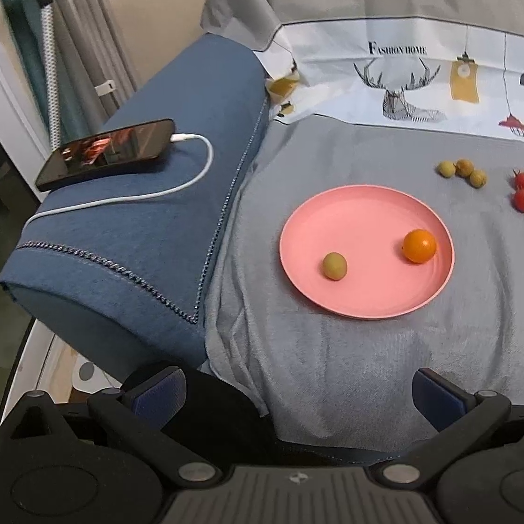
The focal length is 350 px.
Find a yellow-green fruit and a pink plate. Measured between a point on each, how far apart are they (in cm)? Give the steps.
Yellow-green fruit: pixel (334, 266), depth ~ 37.7 cm
Pink plate: pixel (357, 301), depth ~ 36.9 cm
Difference in the image plane ~ 4.5 cm
Depth difference = 37.7 - 36.9 = 0.8 cm
Total distance = sqrt(difference in the image plane**2 + depth difference**2) = sqrt(4.5**2 + 0.8**2) = 4.6 cm
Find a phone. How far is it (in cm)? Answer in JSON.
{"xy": [107, 154], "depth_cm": 30.3}
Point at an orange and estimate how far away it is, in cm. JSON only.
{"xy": [419, 246], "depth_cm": 36.9}
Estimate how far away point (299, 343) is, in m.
0.351
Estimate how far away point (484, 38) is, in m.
0.516
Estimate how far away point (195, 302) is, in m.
0.340
